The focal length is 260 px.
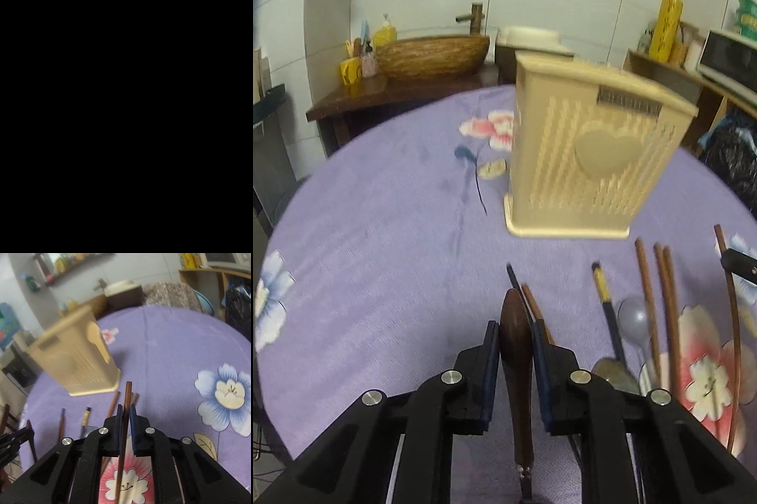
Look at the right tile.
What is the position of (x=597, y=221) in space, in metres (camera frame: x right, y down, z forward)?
(0.089, -0.030, 0.240)

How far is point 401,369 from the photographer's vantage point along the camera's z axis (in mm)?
157

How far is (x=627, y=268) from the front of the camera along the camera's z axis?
0.231 m

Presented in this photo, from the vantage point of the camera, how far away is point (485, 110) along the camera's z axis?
0.442 metres

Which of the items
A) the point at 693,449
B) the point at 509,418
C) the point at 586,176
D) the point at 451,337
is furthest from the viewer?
the point at 586,176

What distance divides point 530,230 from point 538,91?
5.17 inches

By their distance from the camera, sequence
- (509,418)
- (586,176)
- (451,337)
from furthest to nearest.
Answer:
(586,176)
(451,337)
(509,418)

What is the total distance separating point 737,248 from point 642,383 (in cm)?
28.5

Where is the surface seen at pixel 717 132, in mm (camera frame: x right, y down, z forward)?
(649, -381, 547)

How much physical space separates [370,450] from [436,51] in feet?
2.634

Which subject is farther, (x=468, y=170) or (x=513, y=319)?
(x=468, y=170)

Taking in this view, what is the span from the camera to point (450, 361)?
16.5 cm

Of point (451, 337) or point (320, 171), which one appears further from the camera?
point (320, 171)

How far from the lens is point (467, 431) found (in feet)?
0.202

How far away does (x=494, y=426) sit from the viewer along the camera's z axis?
13.9cm

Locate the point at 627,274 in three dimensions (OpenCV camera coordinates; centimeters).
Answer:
(11.5, 2.1, 22.7)

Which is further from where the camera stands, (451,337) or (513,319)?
(451,337)

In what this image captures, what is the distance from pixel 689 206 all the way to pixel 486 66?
0.840 meters

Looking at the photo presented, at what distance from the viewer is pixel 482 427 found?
0.200 ft

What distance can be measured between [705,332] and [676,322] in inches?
1.69

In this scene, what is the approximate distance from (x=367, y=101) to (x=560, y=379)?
811mm

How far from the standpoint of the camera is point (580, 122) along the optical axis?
159mm

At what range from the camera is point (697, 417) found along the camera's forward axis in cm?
13.7
